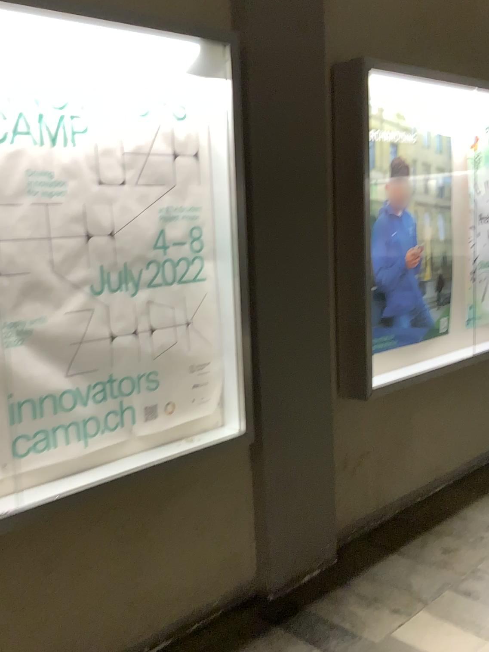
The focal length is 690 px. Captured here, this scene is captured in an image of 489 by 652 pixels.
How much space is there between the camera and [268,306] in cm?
273

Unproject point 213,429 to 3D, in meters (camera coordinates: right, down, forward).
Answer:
(-0.12, 0.40, 2.65)

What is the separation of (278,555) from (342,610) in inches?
13.2

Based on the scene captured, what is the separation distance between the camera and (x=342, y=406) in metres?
3.26

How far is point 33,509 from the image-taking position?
2.08 meters

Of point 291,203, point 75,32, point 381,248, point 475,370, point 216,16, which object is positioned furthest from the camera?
point 475,370

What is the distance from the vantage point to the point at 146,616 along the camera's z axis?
99.3 inches

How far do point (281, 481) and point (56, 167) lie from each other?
1.56m

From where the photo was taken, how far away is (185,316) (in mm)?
2496

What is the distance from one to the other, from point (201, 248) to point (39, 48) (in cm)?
89

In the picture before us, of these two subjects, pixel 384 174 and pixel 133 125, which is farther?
pixel 384 174

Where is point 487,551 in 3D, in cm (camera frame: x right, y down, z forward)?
(111, 103, 319)

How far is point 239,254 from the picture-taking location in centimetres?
262

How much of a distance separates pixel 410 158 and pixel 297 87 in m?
0.95

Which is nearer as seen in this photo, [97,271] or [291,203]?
[97,271]

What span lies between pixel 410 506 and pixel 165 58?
260 centimetres

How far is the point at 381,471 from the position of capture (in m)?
3.55

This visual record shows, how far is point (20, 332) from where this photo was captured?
2.04m

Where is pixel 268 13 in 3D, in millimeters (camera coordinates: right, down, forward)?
(91, -1180, 2598)

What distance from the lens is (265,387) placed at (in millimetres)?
2761

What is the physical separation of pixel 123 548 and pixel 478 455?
2616mm

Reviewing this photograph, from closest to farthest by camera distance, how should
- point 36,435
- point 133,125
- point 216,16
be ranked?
1. point 36,435
2. point 133,125
3. point 216,16
